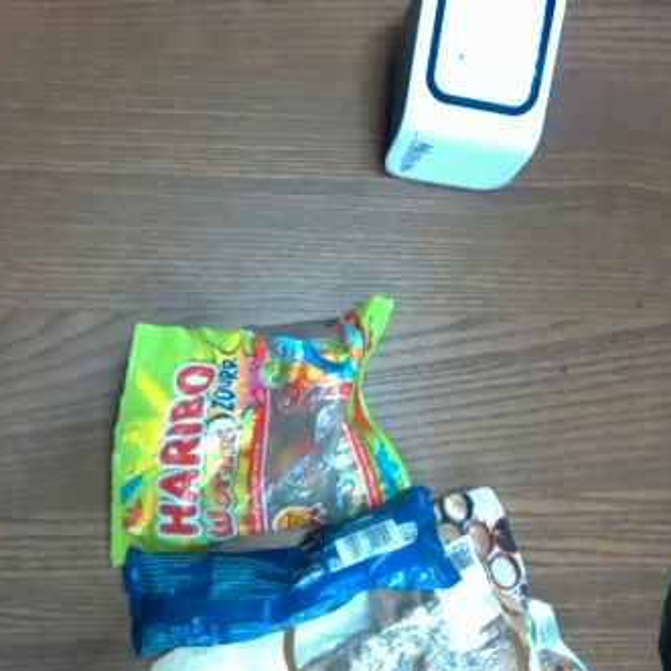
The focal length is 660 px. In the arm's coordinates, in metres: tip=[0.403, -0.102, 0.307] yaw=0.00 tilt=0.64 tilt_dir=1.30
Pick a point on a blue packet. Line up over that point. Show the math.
Blue packet: at (211, 599)
Spot straight below the gripper: (203, 504)
Error right in the picture ~ 0.006 m
Error up in the picture ~ -0.051 m
Picture right, in the arm's axes = (cos(yaw), sin(yaw)) = (cos(0.00), sin(0.00)) = (1.000, 0.000)
Picture up, in the arm's axes = (-sin(yaw), cos(yaw)) = (0.000, 1.000)
Move = error right * picture right + error up * picture up = 0.006 * (1.000, 0.000) + (-0.051) * (0.000, 1.000) = (0.006, -0.051) m
New position = tip + move = (0.403, -0.102) + (0.006, -0.051) = (0.409, -0.153) m
Length of the move = sqrt(0.006**2 + (-0.051)**2) = 0.051 m
Already lined up (within 0.02 m)? 0.051 >= 0.02, so no
